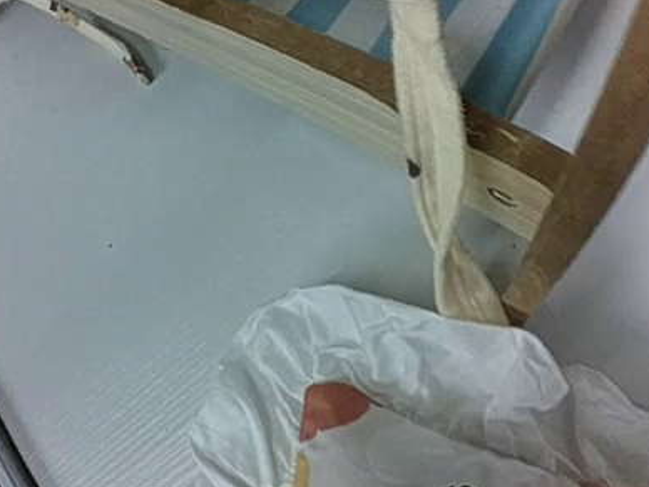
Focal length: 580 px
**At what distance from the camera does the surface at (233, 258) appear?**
28.6 centimetres.

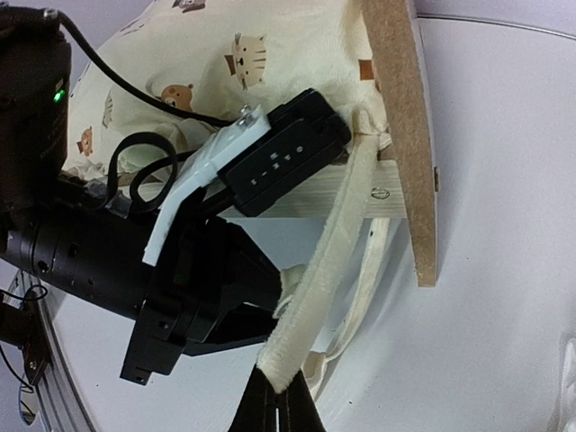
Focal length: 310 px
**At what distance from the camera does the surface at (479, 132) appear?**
24.1 centimetres.

